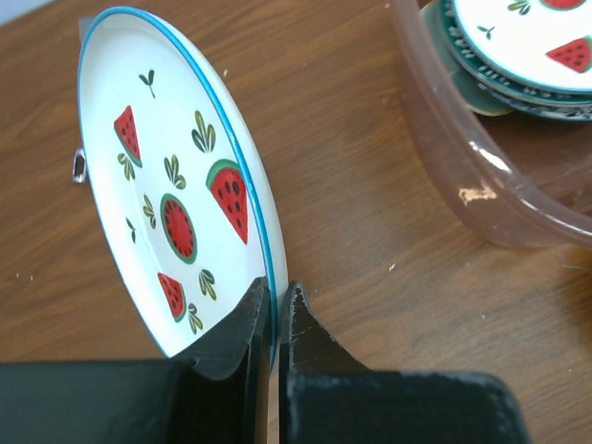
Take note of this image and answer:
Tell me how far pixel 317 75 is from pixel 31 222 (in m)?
0.35

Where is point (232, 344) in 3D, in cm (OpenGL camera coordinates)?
(-1.4, -2.7, -8.3)

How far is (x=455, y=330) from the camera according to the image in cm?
32.3

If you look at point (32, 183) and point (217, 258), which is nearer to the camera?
point (217, 258)

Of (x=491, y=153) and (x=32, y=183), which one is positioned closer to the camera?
(x=491, y=153)

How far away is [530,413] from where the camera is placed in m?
0.30

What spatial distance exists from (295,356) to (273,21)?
425 millimetres

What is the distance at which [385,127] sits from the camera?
1.221 feet

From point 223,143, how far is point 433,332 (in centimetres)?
26.3

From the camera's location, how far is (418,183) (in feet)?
1.17

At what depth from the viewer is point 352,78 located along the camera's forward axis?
0.39 m

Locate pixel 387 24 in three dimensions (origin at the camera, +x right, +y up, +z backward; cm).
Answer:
(9.8, 21.1, -39.7)

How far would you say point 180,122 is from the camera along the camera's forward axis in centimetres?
18.0

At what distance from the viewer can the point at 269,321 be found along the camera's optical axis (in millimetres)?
97

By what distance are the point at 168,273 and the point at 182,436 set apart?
0.22 m

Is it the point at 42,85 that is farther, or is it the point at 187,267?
the point at 42,85

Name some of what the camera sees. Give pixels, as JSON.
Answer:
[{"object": "plastic bin", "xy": [447, 137]}]

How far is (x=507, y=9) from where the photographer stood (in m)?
0.32
